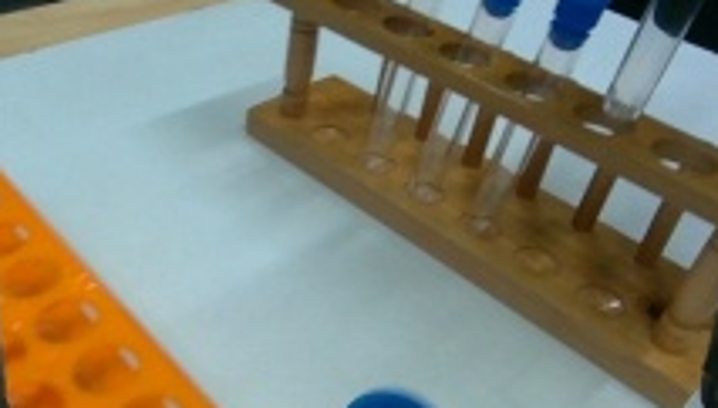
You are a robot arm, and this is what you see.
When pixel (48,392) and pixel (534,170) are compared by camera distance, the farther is pixel (534,170).
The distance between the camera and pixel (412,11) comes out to 0.317m.
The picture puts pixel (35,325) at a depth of 0.204m.
